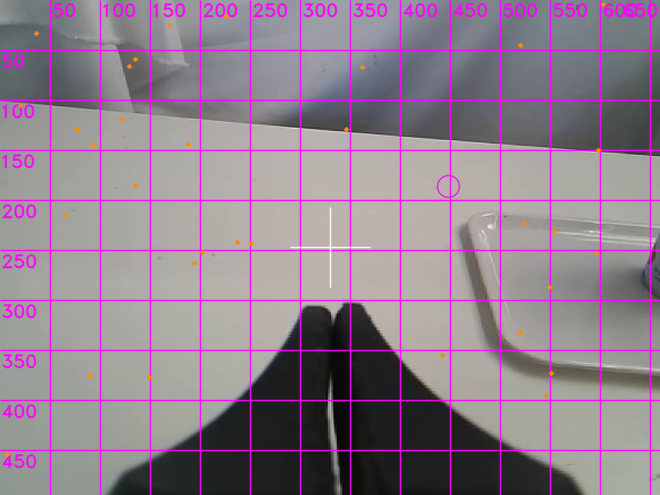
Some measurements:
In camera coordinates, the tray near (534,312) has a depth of 0.43 m.
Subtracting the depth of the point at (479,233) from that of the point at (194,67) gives 0.34 m.
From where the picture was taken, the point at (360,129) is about 0.88 m away.
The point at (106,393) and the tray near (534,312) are 0.31 m apart.
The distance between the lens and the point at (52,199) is 0.54 m.
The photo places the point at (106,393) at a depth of 0.35 m.
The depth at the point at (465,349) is 0.39 m.
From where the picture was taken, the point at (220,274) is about 0.45 m away.
